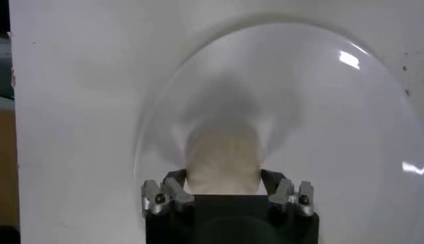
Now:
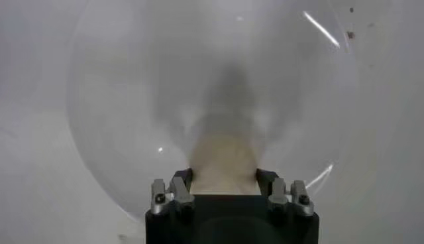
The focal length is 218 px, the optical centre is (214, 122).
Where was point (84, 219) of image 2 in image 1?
out of view
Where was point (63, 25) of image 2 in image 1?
[124, 119]
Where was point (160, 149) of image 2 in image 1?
hidden
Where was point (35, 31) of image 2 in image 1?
[98, 128]
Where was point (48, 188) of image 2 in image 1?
out of view
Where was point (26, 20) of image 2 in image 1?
[89, 119]
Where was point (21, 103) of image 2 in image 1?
[87, 201]
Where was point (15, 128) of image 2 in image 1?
[83, 226]
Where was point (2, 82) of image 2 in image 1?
[69, 182]
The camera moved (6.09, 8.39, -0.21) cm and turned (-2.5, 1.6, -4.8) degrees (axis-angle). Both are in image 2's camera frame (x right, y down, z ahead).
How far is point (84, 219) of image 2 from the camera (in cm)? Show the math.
In image 1: out of view, so can't triangulate
Estimated depth ~ 25.4 cm
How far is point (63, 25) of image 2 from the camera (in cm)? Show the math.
In image 1: (124, 119)
Lens distortion: small
With the camera's turn undone = (124, 119) rotated by (2.5, -1.6, 4.8) degrees = (118, 101)
Shift in y = 101 - 25 = 76 px
Pixels from centre = 101 - 122 = -21 px
Depth = (focal length * move down - pixels from centre * move ahead) / shift = (218 * 8.39 - (-21) * (-0.21)) / 76 = (1829.02 - 4.41) / 76 = 1824.61 / 76 = 24.0 cm
